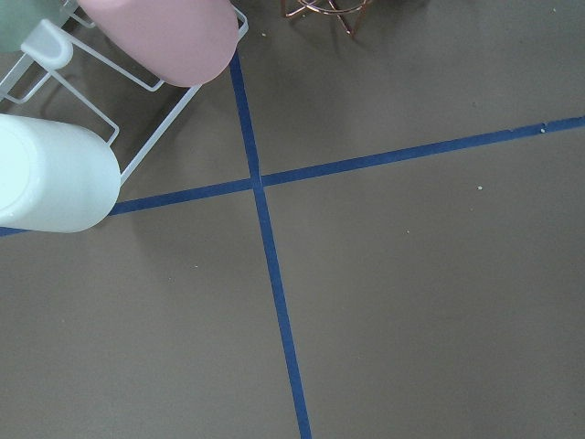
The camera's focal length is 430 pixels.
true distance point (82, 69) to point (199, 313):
23.4 cm
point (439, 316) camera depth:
38.2 cm
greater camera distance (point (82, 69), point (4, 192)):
point (82, 69)
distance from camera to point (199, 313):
37.6 cm
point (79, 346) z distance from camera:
37.3 cm
